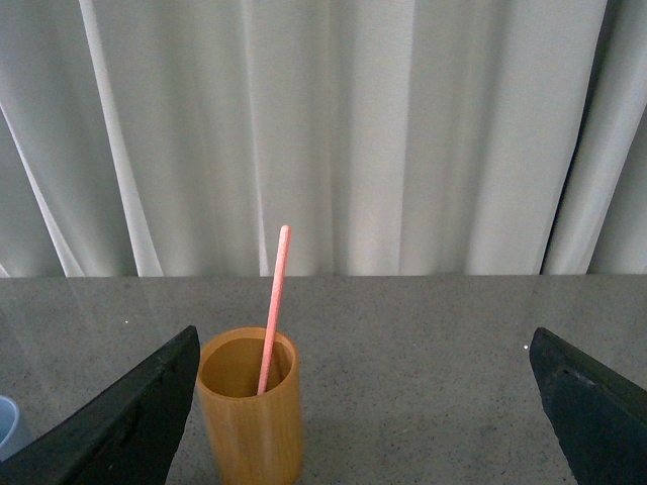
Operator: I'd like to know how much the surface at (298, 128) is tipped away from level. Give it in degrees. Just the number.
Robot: 89
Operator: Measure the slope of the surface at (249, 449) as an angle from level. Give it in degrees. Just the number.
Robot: 90
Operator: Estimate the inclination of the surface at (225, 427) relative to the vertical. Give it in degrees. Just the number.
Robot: 0
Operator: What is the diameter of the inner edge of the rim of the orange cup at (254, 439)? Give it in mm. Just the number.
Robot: 73
